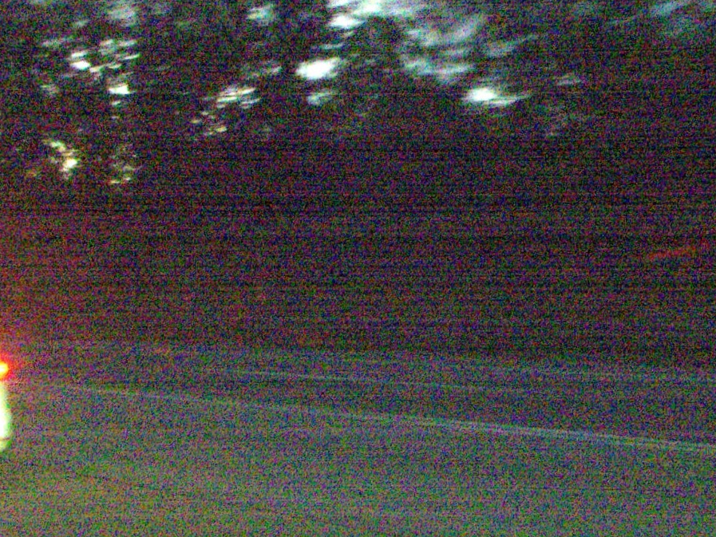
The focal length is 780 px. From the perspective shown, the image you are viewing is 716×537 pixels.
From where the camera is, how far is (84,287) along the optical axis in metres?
35.4

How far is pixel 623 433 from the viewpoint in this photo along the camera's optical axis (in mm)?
8398

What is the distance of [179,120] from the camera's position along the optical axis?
39.0 metres

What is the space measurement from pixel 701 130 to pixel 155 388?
2217cm

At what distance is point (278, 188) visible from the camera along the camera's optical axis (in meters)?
43.1

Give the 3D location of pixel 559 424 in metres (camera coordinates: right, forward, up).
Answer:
(2.33, 8.99, -1.73)

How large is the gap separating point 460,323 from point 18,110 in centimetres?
3393

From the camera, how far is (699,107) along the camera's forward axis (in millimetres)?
29830

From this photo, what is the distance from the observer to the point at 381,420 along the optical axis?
9.31 m

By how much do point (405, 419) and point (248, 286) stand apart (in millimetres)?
21679

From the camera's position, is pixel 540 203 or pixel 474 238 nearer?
pixel 474 238

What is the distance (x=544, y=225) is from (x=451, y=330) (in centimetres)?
796

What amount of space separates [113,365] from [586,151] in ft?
78.6

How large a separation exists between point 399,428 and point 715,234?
17536mm

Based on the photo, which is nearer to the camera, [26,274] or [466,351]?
[466,351]

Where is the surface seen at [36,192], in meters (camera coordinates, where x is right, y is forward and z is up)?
(-19.50, 48.02, 4.41)

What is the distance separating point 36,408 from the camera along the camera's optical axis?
5095mm

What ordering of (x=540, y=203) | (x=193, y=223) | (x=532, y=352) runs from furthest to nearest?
1. (x=193, y=223)
2. (x=540, y=203)
3. (x=532, y=352)

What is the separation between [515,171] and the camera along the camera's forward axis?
34.6 metres

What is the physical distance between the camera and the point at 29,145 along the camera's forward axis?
49.6m

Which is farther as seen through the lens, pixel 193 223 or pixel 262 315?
pixel 193 223

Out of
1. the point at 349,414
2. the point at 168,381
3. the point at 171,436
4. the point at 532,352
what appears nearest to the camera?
the point at 171,436

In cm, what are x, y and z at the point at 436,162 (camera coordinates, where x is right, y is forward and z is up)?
(363, 3636, 471)
